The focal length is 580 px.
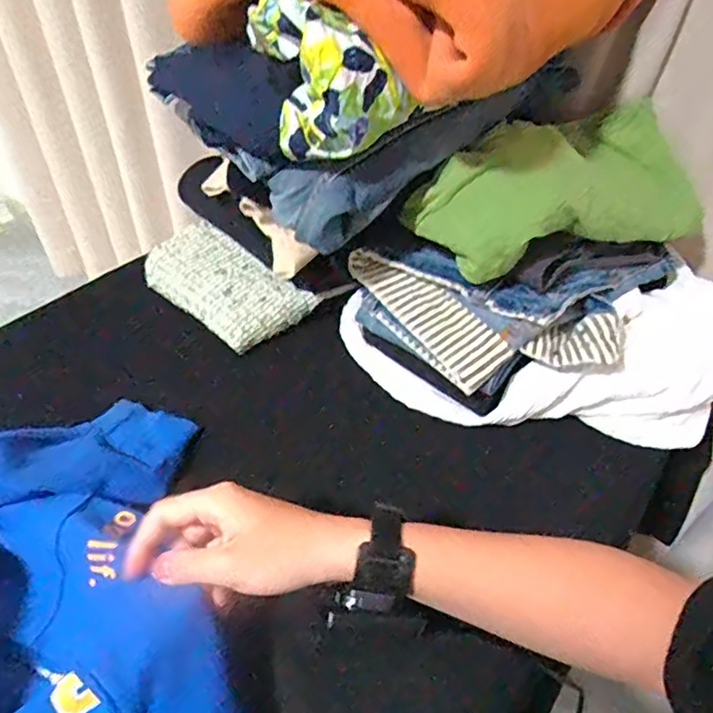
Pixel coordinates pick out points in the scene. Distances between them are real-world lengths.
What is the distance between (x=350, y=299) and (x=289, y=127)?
22.8 cm

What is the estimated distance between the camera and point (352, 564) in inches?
13.92

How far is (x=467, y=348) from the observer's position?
0.518 m

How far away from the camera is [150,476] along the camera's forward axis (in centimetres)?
48.0

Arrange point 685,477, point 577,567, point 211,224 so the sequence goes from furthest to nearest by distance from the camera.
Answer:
point 685,477
point 211,224
point 577,567

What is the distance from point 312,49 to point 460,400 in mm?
321

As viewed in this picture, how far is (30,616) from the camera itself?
38.4cm

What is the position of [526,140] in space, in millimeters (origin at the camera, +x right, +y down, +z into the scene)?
(168, -213, 573)

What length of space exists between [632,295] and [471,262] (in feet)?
0.686

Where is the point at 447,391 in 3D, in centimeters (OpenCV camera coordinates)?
(9.0, 3.5, 56.2)

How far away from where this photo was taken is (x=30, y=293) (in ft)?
5.750

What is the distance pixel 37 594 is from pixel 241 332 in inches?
11.58

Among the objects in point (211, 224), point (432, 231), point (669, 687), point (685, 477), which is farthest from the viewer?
point (685, 477)

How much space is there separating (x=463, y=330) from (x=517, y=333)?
47 millimetres

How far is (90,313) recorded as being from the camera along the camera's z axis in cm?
65.6

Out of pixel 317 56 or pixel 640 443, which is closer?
pixel 317 56

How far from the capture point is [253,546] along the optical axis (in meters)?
0.355

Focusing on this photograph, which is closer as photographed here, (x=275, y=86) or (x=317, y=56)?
(x=317, y=56)

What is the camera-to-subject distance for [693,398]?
53.8 cm

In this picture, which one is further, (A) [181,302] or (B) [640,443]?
(A) [181,302]

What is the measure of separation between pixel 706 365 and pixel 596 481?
16.0 cm

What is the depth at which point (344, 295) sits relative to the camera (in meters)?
0.635

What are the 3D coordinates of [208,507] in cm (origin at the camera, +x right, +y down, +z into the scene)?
(-9.3, 9.6, 36.6)
